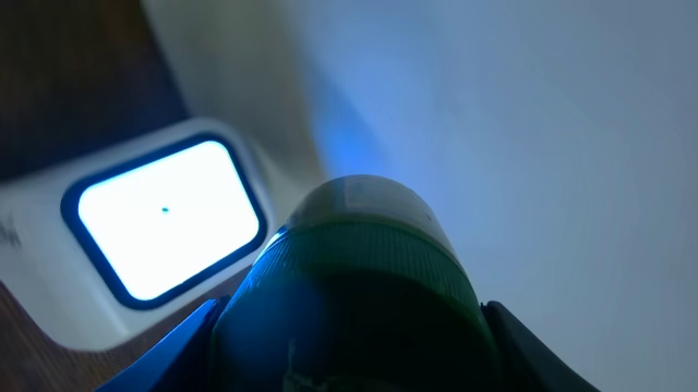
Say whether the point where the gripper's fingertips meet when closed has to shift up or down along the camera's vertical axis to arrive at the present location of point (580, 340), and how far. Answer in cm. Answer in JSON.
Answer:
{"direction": "down", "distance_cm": 4.0}

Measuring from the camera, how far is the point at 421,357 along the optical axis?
64 mm

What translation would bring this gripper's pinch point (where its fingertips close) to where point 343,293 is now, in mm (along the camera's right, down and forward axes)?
(0, -17, -31)

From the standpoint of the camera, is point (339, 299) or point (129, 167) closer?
point (339, 299)

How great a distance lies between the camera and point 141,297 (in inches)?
6.99

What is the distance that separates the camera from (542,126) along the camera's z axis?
0.15 metres

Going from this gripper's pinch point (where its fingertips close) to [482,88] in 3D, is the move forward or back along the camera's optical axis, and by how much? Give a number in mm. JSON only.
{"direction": "forward", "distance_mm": 66}

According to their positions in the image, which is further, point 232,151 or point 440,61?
point 232,151

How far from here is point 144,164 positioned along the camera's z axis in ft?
0.57

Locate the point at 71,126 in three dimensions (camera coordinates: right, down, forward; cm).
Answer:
(-16.8, -4.2, 21.4)

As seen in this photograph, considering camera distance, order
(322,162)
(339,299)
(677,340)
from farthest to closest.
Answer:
(322,162) → (677,340) → (339,299)

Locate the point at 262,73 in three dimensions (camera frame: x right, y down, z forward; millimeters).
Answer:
(-53, -77, 224)

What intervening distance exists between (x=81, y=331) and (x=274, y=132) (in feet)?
0.49

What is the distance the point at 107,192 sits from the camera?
0.545 ft

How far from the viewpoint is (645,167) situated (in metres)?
0.14

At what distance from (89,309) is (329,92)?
0.16 metres

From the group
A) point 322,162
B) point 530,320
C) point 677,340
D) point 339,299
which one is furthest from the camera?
point 322,162

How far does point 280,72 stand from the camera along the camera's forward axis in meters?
0.22

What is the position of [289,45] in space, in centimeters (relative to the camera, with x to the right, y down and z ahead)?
(-3.3, -8.7, 20.6)

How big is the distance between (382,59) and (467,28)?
43mm

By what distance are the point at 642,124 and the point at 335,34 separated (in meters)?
0.14

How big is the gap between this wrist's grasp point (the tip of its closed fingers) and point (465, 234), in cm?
11.7

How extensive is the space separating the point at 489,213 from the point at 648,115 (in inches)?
2.94

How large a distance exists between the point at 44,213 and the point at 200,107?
0.14 metres

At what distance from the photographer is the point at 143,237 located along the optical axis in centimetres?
17.7

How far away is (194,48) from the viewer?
24.7 centimetres

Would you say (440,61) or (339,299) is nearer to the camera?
(339,299)
